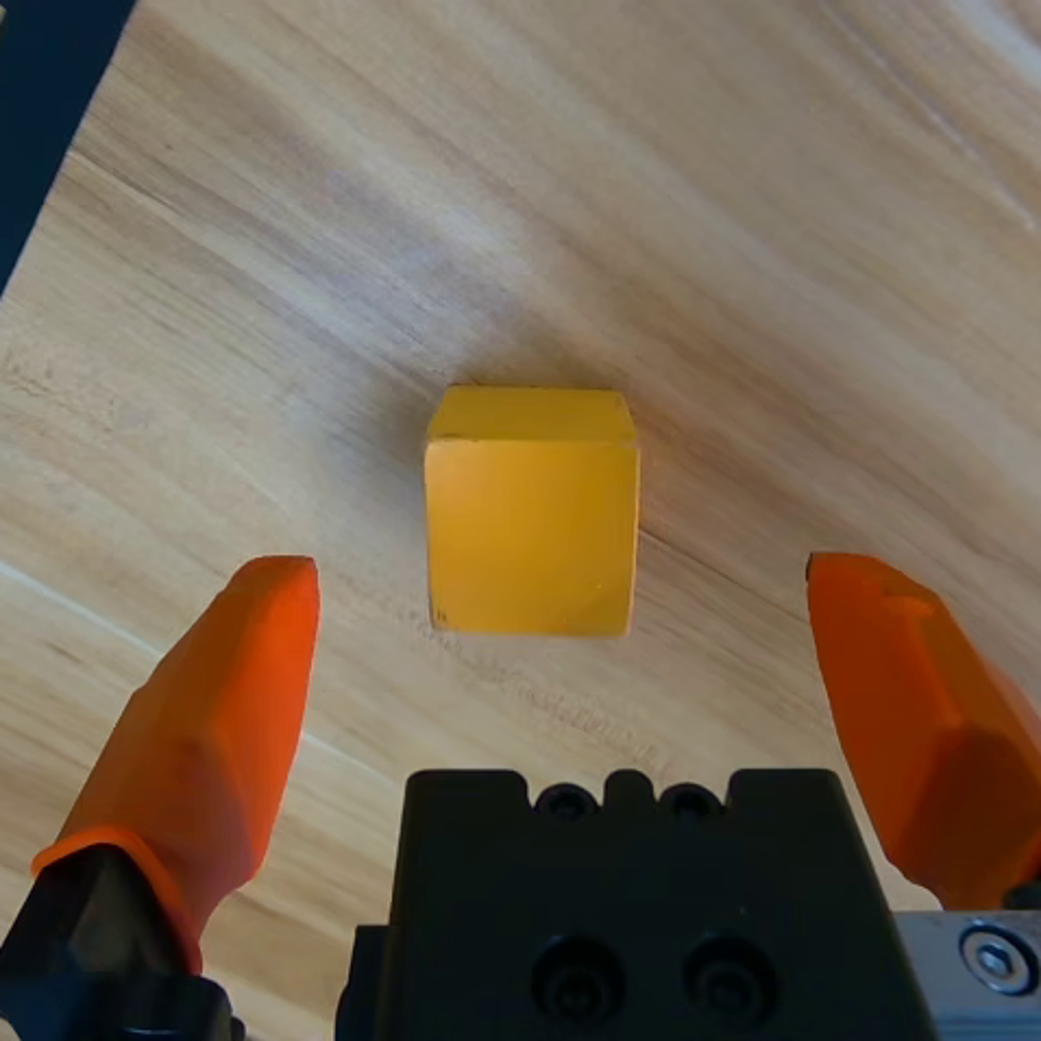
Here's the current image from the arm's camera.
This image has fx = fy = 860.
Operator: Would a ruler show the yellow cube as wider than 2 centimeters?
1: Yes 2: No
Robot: 1: Yes
